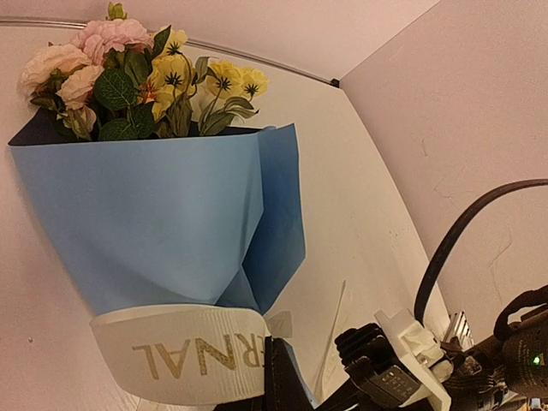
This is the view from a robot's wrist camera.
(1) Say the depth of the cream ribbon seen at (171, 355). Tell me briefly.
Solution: Roughly 6.2 centimetres.
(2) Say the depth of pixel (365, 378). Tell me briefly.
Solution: Roughly 10.9 centimetres.
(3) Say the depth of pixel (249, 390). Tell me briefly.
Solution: Roughly 6.2 centimetres.
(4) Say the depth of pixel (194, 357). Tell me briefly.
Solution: Roughly 6.3 centimetres.
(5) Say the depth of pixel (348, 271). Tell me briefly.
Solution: Roughly 42.4 centimetres.
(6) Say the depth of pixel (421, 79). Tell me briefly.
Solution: Roughly 63.8 centimetres.
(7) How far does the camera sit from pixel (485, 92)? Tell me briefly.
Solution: 52.6 centimetres from the camera.
